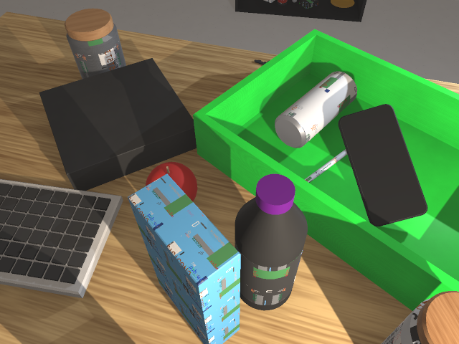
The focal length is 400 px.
What's the camera's distance to the phone seen at (x=382, y=165)?
Options: 0.48 m | 0.77 m | 1.24 m
0.48 m

From where the camera stands, is pixel (x=213, y=112) or the bottle seen at (x=270, y=243) closer?
Options: pixel (x=213, y=112) | the bottle seen at (x=270, y=243)
the bottle seen at (x=270, y=243)

what's the gap in depth from the box seen at (x=190, y=259) to pixel (x=268, y=80)
Options: 0.30 m | 0.53 m
0.30 m

Q: distance between the phone seen at (x=382, y=165) and the bottle seen at (x=270, y=243)?
Options: 0.46 m | 0.23 m
0.23 m

From the camera, how far is the jar seen at (x=94, y=41)?
Options: 0.35 m | 1.00 m | 0.59 m
0.59 m

Find the depth of pixel (x=292, y=36).
Options: 2.24 m | 7.70 m | 4.15 m
2.24 m

Please compare pixel (x=44, y=94) and pixel (x=412, y=286) and say which is nearer to the camera.
Options: pixel (x=412, y=286) | pixel (x=44, y=94)
pixel (x=412, y=286)

